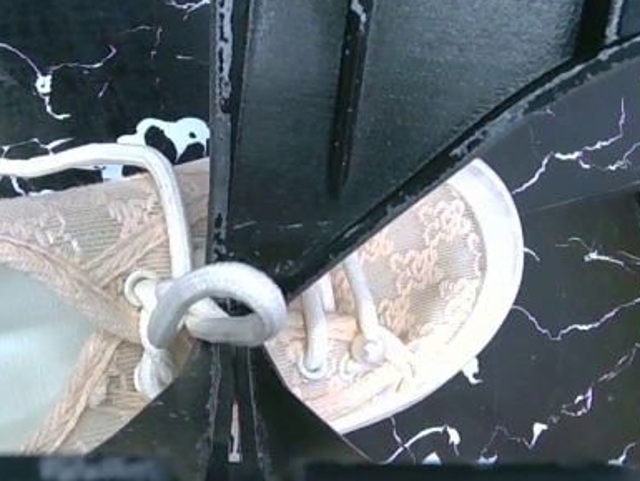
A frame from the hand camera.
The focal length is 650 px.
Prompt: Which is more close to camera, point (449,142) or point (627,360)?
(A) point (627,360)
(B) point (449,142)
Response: B

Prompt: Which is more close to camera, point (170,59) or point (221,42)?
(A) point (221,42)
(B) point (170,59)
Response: A

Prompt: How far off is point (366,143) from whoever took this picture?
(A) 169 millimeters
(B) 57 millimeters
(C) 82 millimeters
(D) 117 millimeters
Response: D

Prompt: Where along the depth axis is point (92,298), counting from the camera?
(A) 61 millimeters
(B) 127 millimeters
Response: B

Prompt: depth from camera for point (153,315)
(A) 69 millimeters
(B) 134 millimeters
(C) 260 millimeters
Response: B

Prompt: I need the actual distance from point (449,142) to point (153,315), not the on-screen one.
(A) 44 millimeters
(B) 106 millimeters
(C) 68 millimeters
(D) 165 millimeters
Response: C

